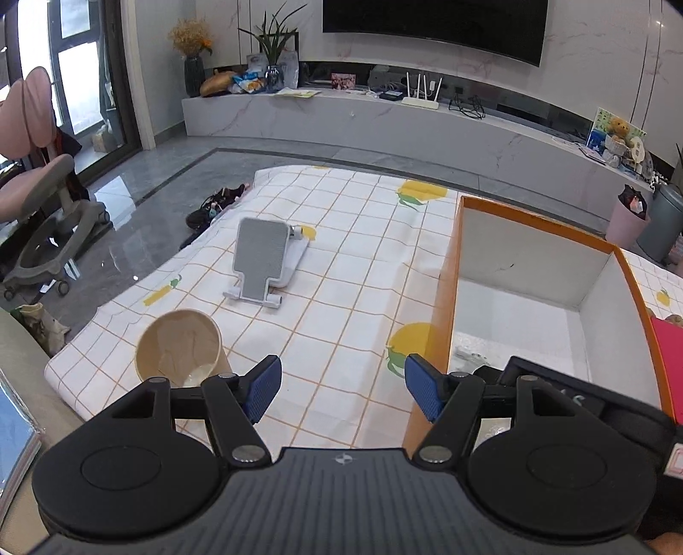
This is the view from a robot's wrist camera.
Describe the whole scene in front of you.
A white checked tablecloth with a yellow fruit pattern is spread out in a bright room, holding a tan cup, a grey folding stand and an open white box with orange edges. A pink office chair stands on the left, and a low marble ledge with plants and a white router runs along the back wall beneath a dark screen. Black gripper parts with blue tips fill the bottom of the view.
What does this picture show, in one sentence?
It shows a living room seen from behind a black gripper with blue tips, with a few items laid out on a checked cloth.
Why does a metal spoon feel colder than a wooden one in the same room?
Metal conducts heat away from your hand faster than wood does.
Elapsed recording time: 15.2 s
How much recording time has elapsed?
15.2 seconds.
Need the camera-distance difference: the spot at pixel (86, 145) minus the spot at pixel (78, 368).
Roughly 165.9 cm farther from the camera.
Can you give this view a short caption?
A gripper's view of a tablecloth with a cup, a folding stand and an open box in a living room.
